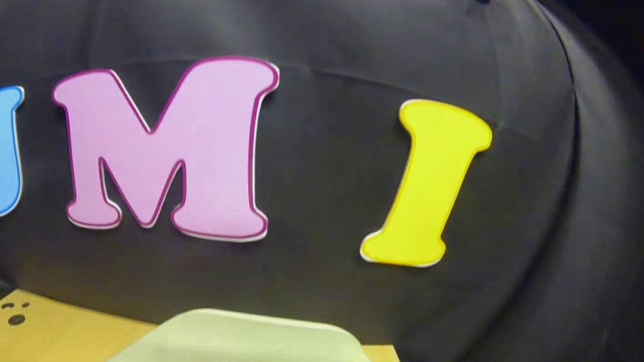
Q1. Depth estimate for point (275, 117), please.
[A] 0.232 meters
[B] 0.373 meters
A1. B

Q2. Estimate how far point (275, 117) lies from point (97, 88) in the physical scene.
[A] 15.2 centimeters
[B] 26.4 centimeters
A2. B

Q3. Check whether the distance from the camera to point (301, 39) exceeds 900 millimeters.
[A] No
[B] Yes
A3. A

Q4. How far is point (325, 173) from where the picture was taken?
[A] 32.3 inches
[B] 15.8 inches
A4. B

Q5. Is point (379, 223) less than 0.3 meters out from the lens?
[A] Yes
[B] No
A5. B

